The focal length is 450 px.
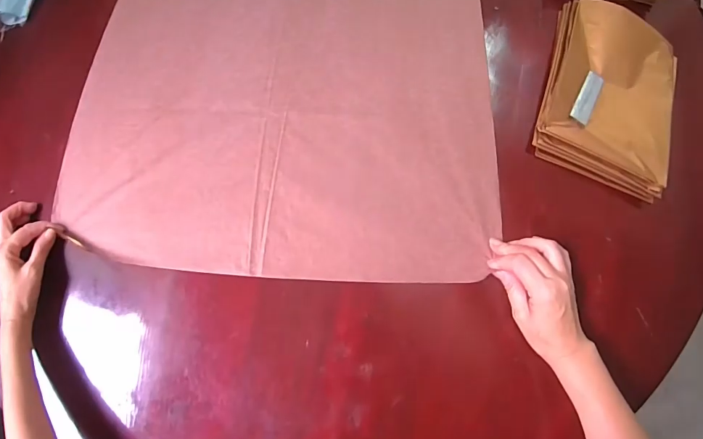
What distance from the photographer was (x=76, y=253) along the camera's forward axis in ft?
1.39

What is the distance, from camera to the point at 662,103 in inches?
18.90

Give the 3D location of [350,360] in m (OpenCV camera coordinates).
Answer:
(-0.005, 0.134, 0.414)

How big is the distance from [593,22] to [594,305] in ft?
1.28

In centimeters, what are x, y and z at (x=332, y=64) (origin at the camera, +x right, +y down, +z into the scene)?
(-2.6, -17.6, 49.6)

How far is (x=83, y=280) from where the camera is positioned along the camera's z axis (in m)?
0.42

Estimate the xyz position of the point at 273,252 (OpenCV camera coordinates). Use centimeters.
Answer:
(-7.7, 3.2, 43.6)

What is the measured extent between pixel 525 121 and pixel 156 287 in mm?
446

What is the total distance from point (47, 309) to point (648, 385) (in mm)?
672

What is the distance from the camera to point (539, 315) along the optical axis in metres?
0.39

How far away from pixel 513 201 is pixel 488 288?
0.10 meters

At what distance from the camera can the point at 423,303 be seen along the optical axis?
431mm

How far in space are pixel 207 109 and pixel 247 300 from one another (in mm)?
209

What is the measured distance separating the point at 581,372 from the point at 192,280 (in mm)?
385

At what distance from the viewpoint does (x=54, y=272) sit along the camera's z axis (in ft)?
1.36

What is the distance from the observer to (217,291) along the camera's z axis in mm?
426

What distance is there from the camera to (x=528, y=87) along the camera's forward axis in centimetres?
49.5

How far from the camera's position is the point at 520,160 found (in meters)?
0.47
